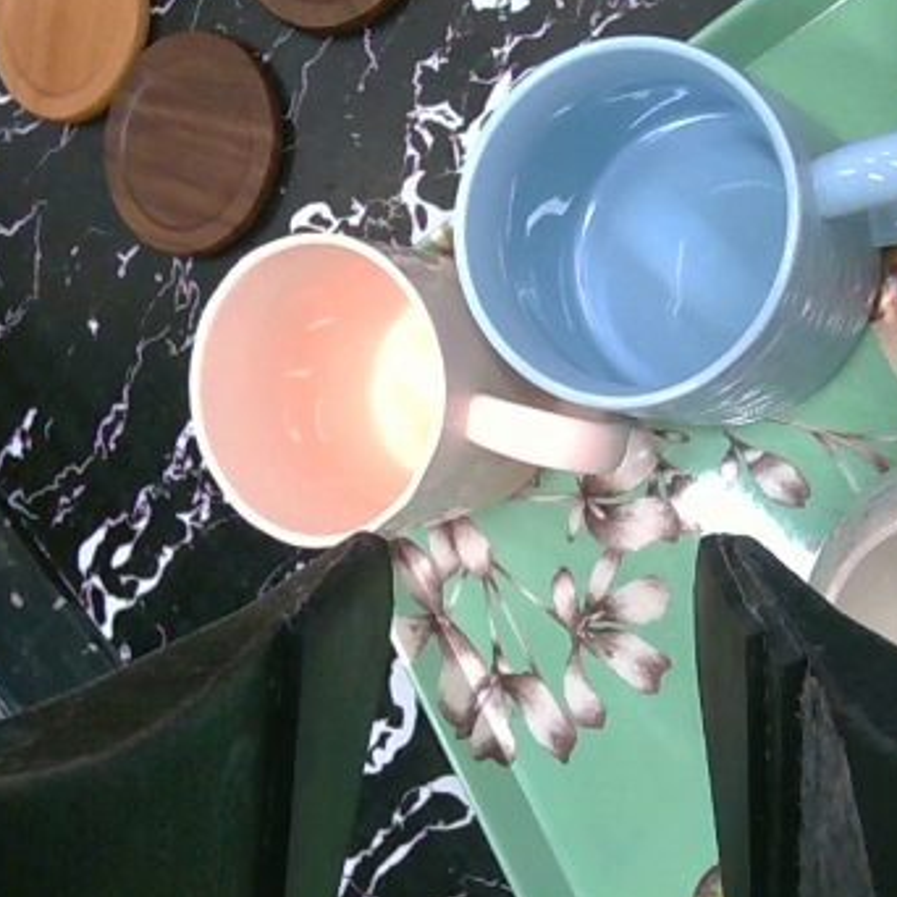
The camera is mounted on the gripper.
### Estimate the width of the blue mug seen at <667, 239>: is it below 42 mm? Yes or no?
No.

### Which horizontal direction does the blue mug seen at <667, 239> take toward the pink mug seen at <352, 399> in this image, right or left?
Left.

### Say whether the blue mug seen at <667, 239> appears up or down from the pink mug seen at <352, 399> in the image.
Up.

